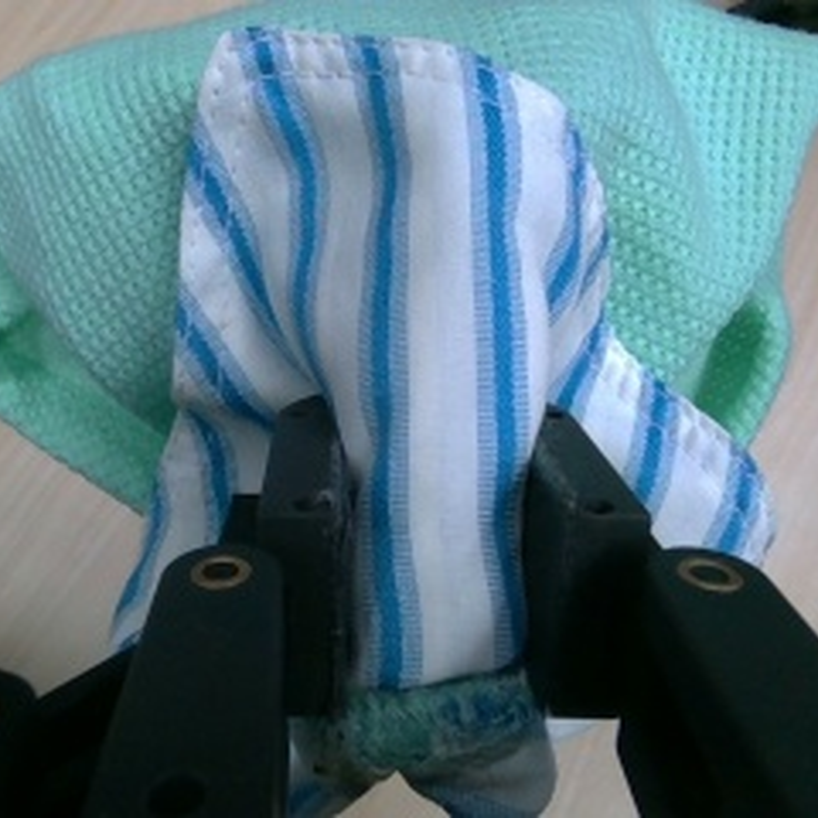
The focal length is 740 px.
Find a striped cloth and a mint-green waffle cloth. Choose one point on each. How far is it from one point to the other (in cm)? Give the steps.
Striped cloth: pixel (397, 240), depth ~ 8.5 cm
Mint-green waffle cloth: pixel (697, 90), depth ~ 11.6 cm
Difference in the image plane ~ 5.8 cm
Depth difference = 11.6 - 8.5 = 3.1 cm
Straight-line distance = sqrt(difference in the image plane**2 + depth difference**2) = sqrt(5.8**2 + 3.1**2) = 6.6 cm
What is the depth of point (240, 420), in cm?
10.6
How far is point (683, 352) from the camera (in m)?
0.114
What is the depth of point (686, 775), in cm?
6.2
